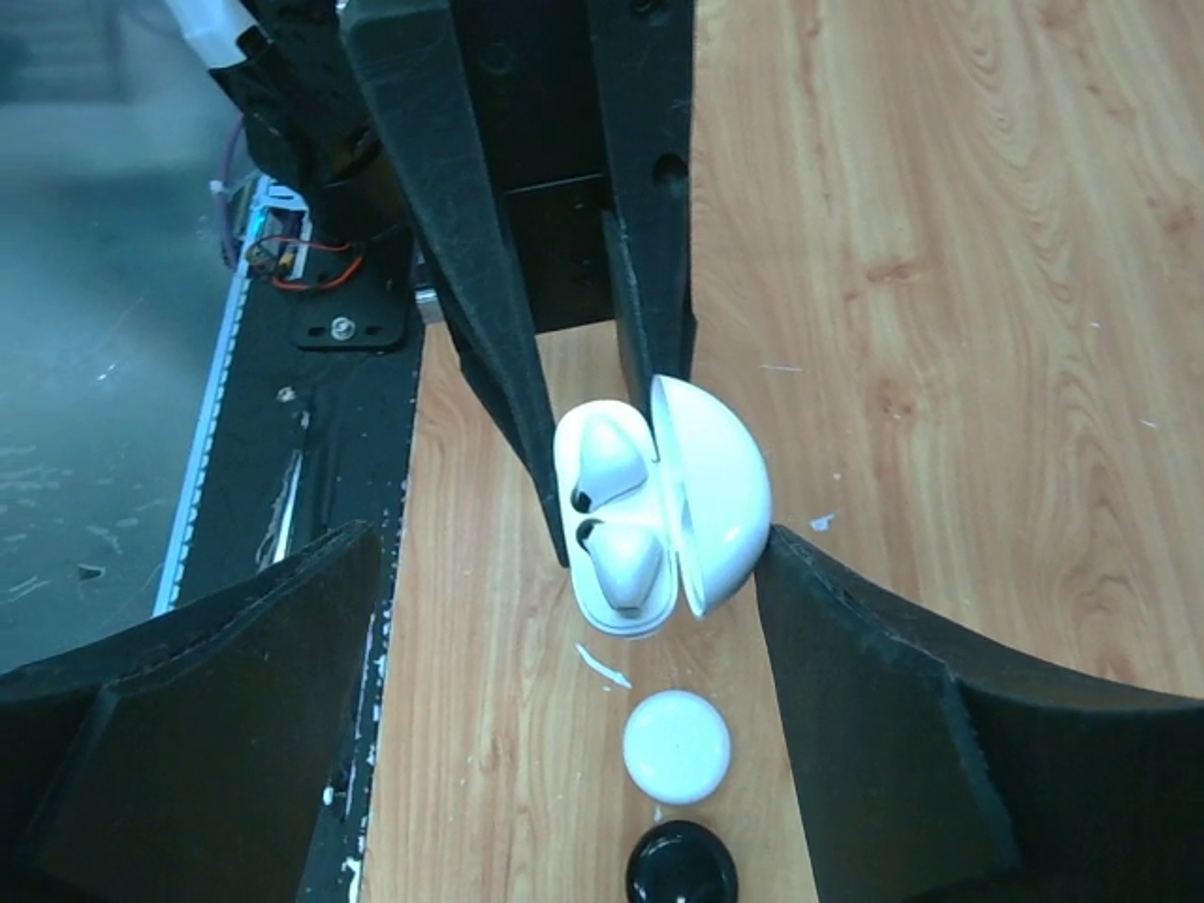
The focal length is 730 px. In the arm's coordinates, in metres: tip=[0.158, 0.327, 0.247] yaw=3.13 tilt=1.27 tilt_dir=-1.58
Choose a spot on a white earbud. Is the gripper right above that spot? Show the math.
White earbud: at (612, 461)
Going straight down, the gripper lands at: (564, 543)
Offset right in the picture ≈ 0.010 m
Offset up in the picture ≈ 0.014 m
Picture right, in the arm's axes = (cos(yaw), sin(yaw)) = (cos(3.13), sin(3.13)) = (-1.000, 0.012)
Picture up, in the arm's axes = (-sin(yaw), cos(yaw)) = (-0.012, -1.000)
Move = offset right × picture right + offset up × picture up = 0.010 × (-1.000, 0.012) + 0.014 × (-0.012, -1.000) = (-0.010, -0.014) m
New position = tip + move = (0.158, 0.327) + (-0.010, -0.014) = (0.148, 0.313) m
Length of the move = √((-0.010)² + (-0.014)²) = 0.017 m
Lined up (within 0.02 m)? 0.017 < 0.02, so yes
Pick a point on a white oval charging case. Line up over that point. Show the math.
White oval charging case: at (704, 506)
Going straight down, the gripper lands at: (564, 543)
Offset right in the picture ≈ 0.026 m
Offset up in the picture ≈ 0.001 m
Picture right, in the arm's axes = (cos(yaw), sin(yaw)) = (cos(3.13), sin(3.13)) = (-1.000, 0.012)
Picture up, in the arm's axes = (-sin(yaw), cos(yaw)) = (-0.012, -1.000)
Move = offset right × picture right + offset up × picture up = 0.026 × (-1.000, 0.012) + 0.001 × (-0.012, -1.000) = (-0.026, -0.001) m
New position = tip + move = (0.158, 0.327) + (-0.026, -0.001) = (0.132, 0.326) m
Length of the move = √((-0.026)² + (-0.001)²) = 0.026 m
Lined up before moving (within 0.02 m)? 0.026 ≥ 0.02, so no
